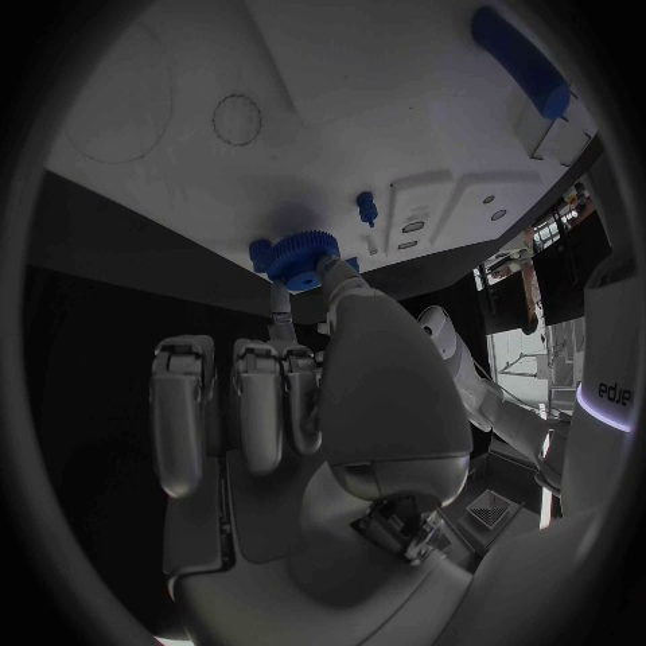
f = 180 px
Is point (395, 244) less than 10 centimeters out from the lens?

no

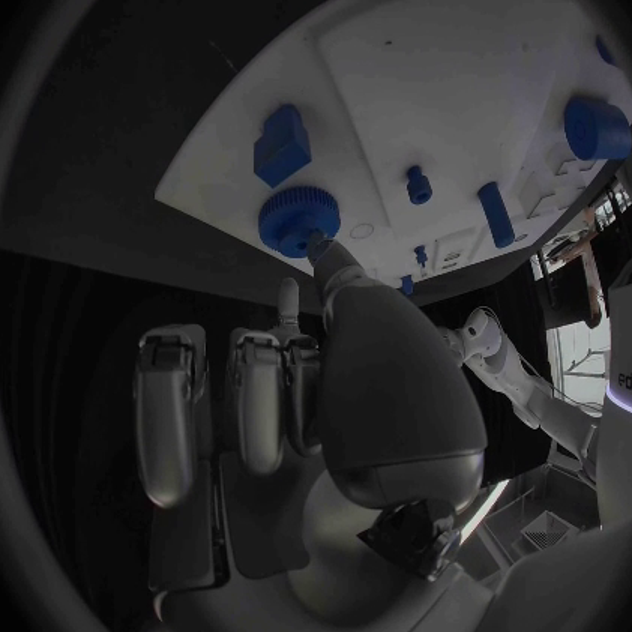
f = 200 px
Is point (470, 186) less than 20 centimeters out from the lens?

yes

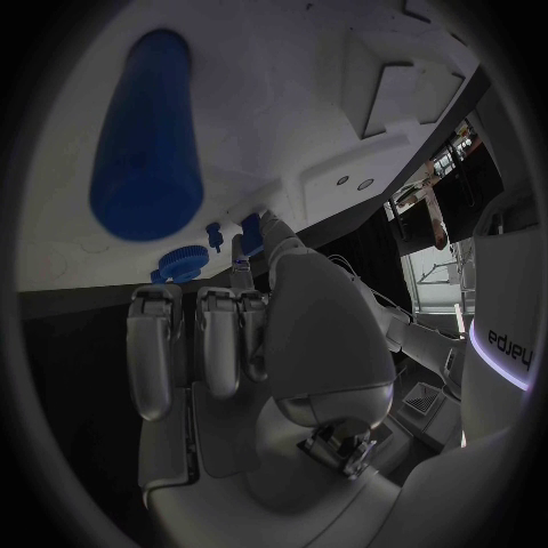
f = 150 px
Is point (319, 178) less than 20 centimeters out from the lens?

yes

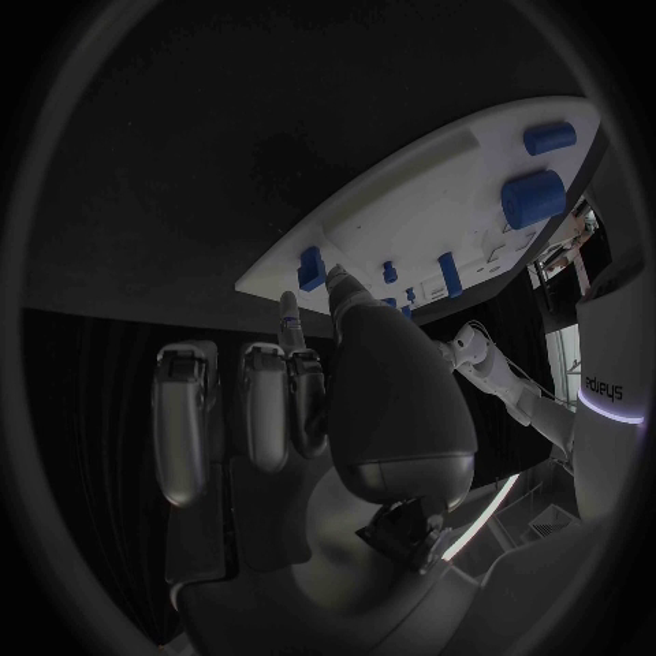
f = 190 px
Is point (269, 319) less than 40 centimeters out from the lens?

yes

